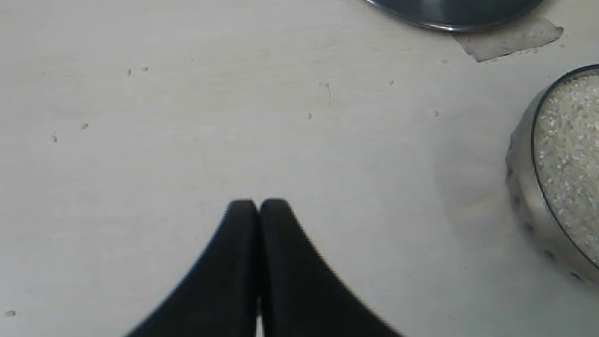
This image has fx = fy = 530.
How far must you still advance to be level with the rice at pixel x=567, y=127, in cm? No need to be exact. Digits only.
19
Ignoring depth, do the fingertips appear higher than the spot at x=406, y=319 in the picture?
yes
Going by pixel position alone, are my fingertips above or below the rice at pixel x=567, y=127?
below
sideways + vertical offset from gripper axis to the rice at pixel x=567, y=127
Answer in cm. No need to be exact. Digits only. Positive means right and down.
(19, 6)
